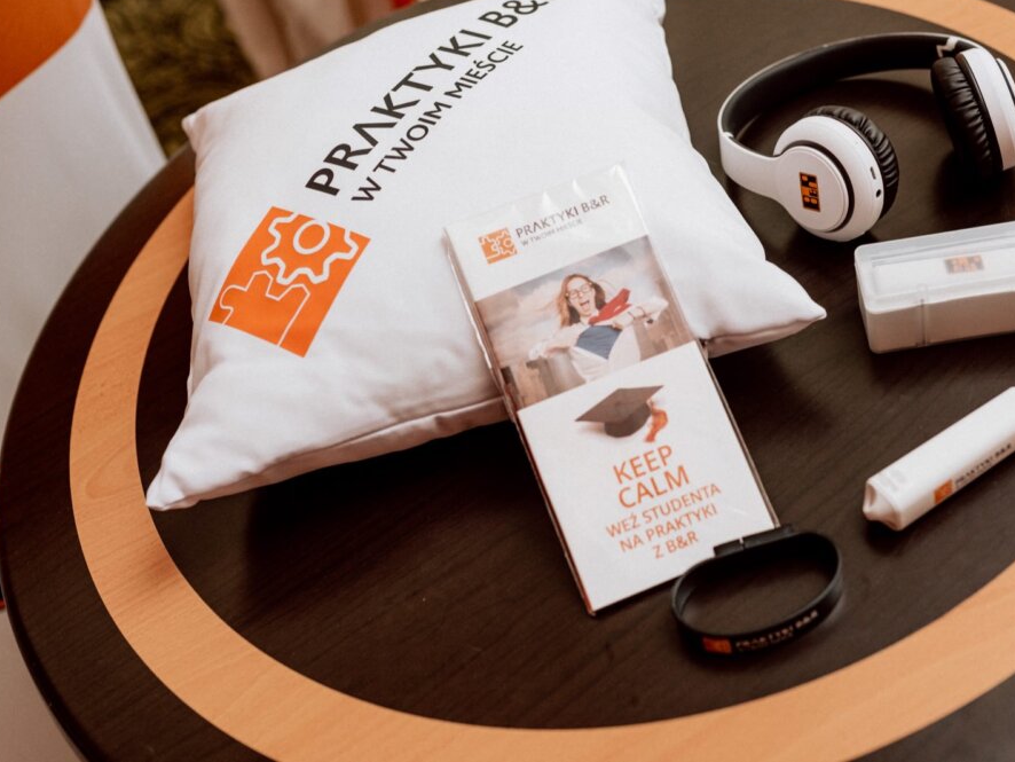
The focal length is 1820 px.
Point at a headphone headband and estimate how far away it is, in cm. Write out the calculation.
Pixel: (832, 71)
Opposite edges: (718, 110), (972, 41)
Size in the image = √((972 − 718)² + (110 − 41)²) = 263 px
Real size ≈ 16.5 cm
Distance from the camera = focal length × real size / size in the image = 1820 × 16.5 / 263 = 114.2 cm
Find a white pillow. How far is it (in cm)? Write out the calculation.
Pixel: (378, 215)
Opposite edges: (147, 495), (669, 72)
Size in the image = √((669 − 147)² + (495 − 72)²) = 672 px
Real size ≈ 35.8 cm
Distance from the camera = focal length × real size / size in the image = 1820 × 35.8 / 672 = 97.0 cm
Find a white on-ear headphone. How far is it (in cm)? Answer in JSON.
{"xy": [851, 146], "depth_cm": 98.3}
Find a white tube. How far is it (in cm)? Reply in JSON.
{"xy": [951, 458], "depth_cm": 90.1}
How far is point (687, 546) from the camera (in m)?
0.90
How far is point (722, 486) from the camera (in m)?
0.90
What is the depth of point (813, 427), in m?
0.95
